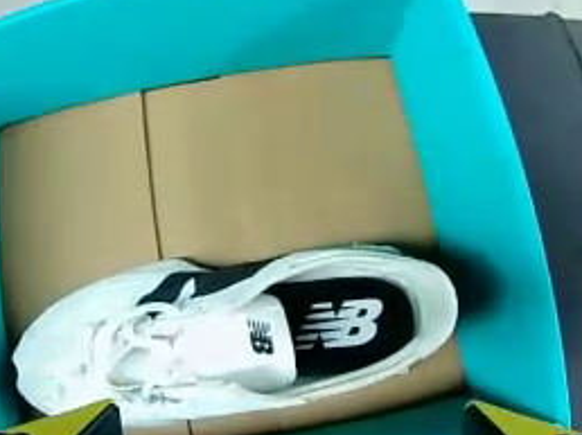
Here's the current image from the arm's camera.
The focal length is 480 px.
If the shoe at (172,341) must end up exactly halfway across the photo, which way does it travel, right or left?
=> right
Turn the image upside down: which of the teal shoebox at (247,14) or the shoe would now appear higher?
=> the shoe
